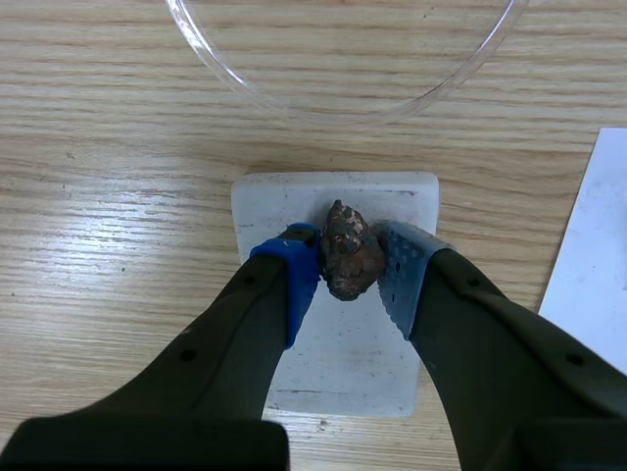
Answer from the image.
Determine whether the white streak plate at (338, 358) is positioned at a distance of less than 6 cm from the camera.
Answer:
no
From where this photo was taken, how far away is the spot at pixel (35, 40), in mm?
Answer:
103 mm.
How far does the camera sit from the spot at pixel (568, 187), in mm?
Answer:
That's 105 mm.
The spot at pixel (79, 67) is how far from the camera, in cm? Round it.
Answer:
It's about 11 cm away.
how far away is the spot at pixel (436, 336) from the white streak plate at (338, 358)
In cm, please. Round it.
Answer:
Around 4 cm.
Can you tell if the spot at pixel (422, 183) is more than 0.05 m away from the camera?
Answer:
yes
